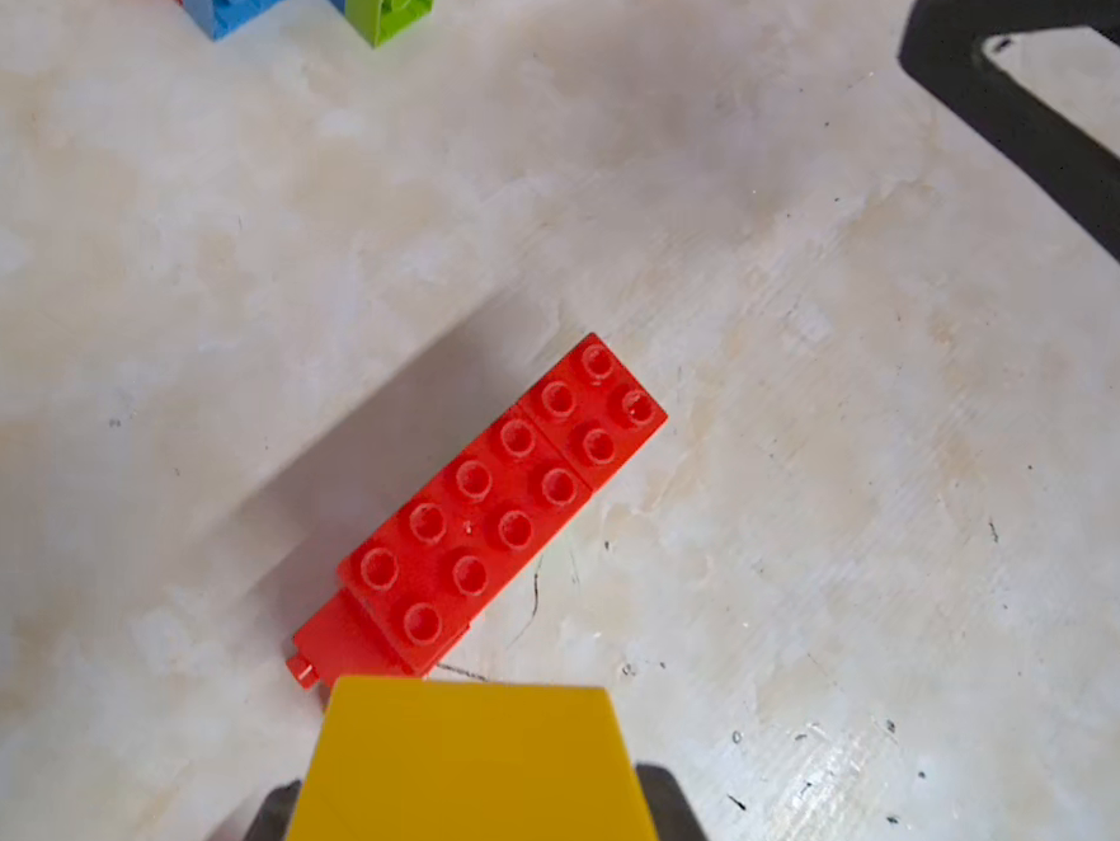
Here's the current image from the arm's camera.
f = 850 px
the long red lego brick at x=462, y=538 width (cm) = 3.2
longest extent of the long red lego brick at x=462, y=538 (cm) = 11.6
